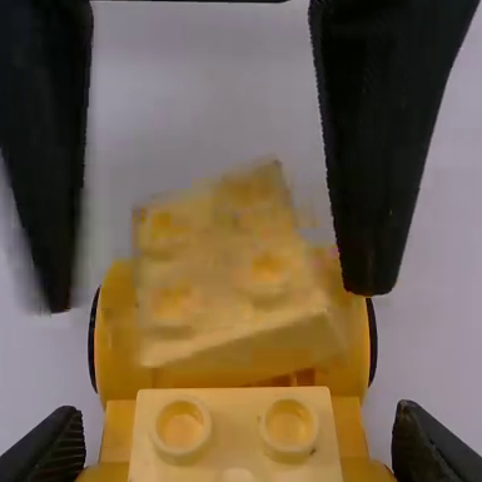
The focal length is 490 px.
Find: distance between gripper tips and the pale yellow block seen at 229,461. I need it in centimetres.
That's about 2.6 centimetres.

